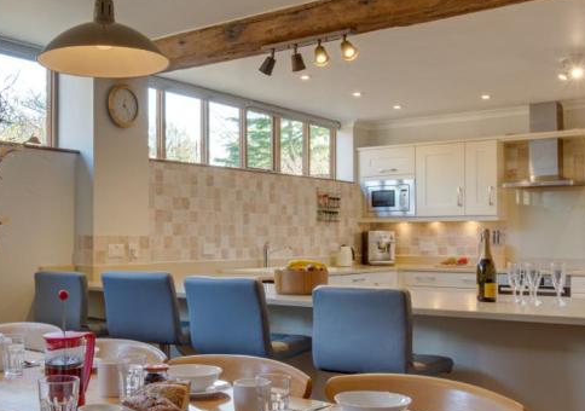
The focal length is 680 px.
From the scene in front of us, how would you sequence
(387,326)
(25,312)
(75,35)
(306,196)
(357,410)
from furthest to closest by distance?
(306,196), (25,312), (387,326), (75,35), (357,410)

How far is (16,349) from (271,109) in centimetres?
474

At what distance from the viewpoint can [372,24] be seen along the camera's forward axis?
3.76m

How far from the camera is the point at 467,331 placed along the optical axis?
3051mm

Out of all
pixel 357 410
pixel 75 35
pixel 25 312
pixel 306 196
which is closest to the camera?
pixel 357 410

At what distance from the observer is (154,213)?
504cm

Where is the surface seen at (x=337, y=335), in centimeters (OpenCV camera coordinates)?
(18, 54, 285)

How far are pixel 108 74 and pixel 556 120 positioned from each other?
5.36 m

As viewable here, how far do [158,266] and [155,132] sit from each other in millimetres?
1101

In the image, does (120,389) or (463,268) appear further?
(463,268)

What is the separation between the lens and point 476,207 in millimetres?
6988

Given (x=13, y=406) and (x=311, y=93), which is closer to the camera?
(x=13, y=406)

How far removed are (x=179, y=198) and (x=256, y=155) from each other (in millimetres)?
1322

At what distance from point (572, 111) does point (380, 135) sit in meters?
1.94

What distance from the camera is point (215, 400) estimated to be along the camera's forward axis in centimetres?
178

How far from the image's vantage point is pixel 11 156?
13.4 ft

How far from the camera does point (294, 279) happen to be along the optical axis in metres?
3.44

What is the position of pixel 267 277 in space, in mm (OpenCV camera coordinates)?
(-201, 555, 5191)

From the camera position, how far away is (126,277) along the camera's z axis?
350 cm

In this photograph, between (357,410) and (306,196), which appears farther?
(306,196)

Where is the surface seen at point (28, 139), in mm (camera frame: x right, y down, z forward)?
(-1753, -437, 4368)

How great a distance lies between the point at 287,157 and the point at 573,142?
2.67 m

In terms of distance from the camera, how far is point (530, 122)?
6.94m
